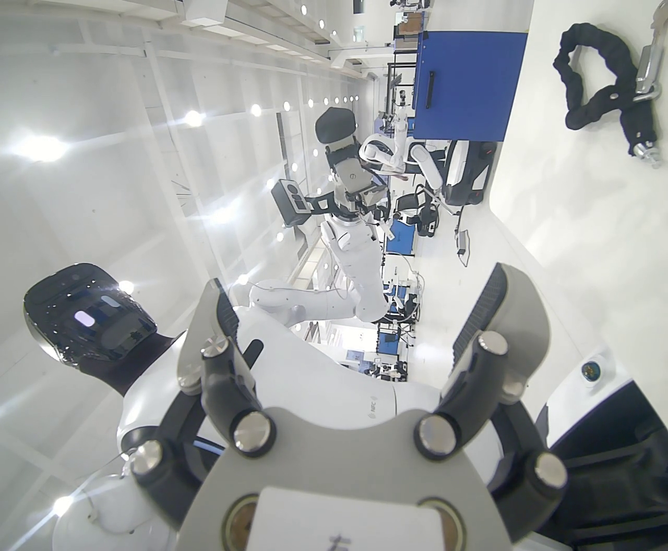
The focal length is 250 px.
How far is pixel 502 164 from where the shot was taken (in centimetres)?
64.8

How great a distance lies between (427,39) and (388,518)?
134.1 centimetres

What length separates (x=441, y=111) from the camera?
3.641 ft

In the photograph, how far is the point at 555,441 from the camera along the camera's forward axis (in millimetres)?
607

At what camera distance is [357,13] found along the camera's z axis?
18.428 ft

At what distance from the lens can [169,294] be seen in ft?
10.497

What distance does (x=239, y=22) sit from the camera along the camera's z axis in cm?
362.4

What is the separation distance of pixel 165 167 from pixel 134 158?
37.7cm

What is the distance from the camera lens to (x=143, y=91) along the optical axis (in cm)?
283.9

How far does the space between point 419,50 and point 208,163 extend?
3.670 metres

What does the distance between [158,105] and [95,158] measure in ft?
3.630

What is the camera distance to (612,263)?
0.291m

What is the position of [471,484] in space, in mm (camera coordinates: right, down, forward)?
(27, 46, 49)

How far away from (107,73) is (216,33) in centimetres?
202.3

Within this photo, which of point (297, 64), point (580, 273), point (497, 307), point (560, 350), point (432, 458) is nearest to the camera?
point (432, 458)

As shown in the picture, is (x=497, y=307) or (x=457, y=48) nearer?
(x=497, y=307)

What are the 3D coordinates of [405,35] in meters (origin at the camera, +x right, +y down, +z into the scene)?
(1.299, -4.722, 4.977)

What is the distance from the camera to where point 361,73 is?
6.195 m

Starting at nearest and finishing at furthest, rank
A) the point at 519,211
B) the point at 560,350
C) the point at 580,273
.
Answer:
the point at 580,273, the point at 519,211, the point at 560,350

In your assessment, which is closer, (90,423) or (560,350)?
(560,350)

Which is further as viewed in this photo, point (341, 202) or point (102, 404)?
point (102, 404)

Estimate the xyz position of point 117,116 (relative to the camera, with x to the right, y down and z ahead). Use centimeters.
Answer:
(-256.4, -166.9, 259.5)

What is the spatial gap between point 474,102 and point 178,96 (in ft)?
12.936
